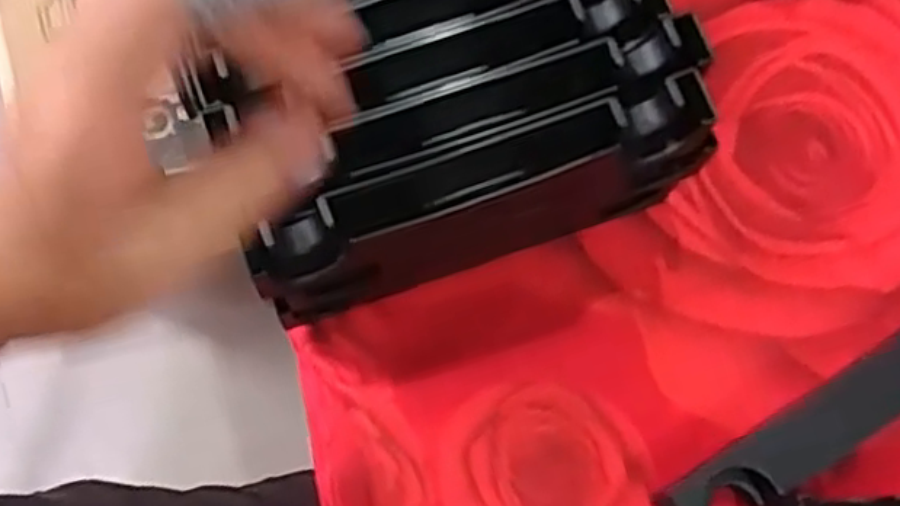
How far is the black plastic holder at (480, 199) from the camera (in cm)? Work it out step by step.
Endpoints: (249, 274), (714, 121)
Physical size ≈ 21.4 cm
Size in pixels = √((714 - 249)² + (274 - 121)²) = 490 px
Focal length ≈ 930 px
Depth = focal length × physical size / size in pixels = 930 × 21.4 / 490 = 40.6 cm
